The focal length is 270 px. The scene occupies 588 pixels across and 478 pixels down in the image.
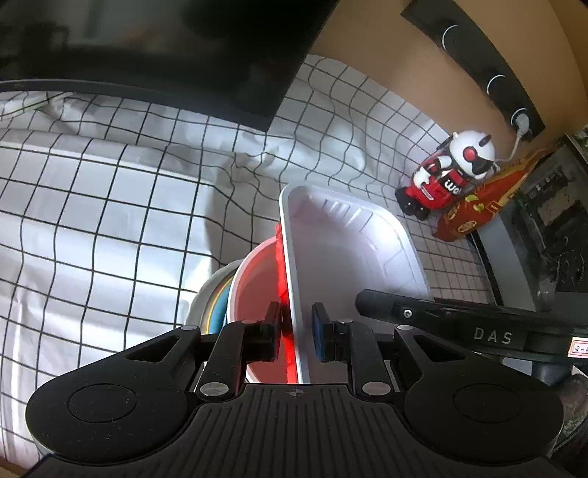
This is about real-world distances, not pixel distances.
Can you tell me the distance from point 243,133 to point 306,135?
10.8 centimetres

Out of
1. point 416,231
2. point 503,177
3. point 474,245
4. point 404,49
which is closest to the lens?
point 404,49

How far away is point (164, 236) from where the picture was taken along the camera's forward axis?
0.256m

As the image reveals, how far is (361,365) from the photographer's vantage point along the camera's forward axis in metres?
0.071

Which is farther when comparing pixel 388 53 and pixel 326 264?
pixel 388 53

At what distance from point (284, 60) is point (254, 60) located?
0.032 metres

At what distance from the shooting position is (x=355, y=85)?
1.353 ft

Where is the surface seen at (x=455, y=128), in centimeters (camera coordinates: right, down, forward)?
(34.6, -24.8, 48.3)

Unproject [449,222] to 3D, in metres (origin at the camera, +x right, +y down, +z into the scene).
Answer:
(0.335, -0.047, 0.532)

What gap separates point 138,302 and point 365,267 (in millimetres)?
215

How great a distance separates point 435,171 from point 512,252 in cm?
33.0

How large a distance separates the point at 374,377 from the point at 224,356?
4.3 cm

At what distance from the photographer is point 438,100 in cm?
42.9

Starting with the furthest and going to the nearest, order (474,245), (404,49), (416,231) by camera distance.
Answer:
(474,245) > (416,231) > (404,49)

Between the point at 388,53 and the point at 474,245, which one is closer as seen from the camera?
the point at 388,53

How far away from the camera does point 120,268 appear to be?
235mm

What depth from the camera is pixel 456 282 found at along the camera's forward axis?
1.739 ft

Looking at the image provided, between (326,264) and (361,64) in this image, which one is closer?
(326,264)

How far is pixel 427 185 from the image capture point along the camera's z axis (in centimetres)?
47.9

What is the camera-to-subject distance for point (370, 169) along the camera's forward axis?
48.9 cm

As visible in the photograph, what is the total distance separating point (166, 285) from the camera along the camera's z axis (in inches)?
10.02

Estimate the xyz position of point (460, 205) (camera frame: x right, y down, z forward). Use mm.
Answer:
(349, -81, 502)

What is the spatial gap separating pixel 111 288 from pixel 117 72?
0.238 metres
